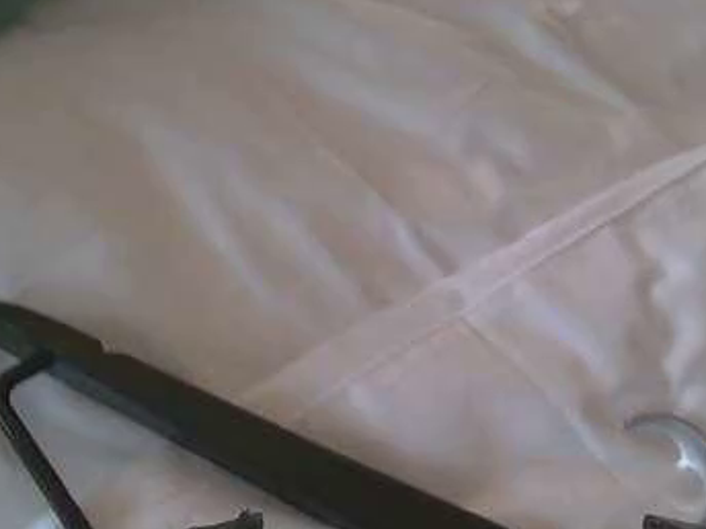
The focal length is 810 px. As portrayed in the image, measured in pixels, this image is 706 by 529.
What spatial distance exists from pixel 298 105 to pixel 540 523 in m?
0.242

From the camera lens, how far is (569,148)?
44.2 centimetres

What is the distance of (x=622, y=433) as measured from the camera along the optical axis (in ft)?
1.098

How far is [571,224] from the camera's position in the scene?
40.2 cm

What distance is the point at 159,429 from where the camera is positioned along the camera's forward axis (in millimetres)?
312

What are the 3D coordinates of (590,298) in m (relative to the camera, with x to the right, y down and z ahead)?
(0.111, 0.016, 0.369)

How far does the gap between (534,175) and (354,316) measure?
0.438 feet

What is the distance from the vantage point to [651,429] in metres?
0.336

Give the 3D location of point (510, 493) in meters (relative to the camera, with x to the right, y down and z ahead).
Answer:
(0.064, 0.093, 0.315)

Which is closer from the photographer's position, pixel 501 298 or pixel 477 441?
pixel 477 441

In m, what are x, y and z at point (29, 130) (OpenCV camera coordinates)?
(-0.148, -0.061, 0.389)

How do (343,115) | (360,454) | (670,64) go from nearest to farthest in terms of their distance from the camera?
(360,454) → (343,115) → (670,64)

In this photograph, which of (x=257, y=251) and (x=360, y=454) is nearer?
(x=360, y=454)

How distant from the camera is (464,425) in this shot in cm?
33.1

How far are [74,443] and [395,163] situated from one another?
204 mm

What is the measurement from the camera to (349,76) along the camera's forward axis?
44.1 cm

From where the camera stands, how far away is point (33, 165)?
0.379m

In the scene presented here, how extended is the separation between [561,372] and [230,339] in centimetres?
14.5

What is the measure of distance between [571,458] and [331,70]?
9.44 inches

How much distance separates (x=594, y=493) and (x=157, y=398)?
180 millimetres

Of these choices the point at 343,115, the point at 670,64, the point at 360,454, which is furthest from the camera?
the point at 670,64

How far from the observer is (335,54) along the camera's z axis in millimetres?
447

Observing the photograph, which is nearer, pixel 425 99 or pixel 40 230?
pixel 40 230
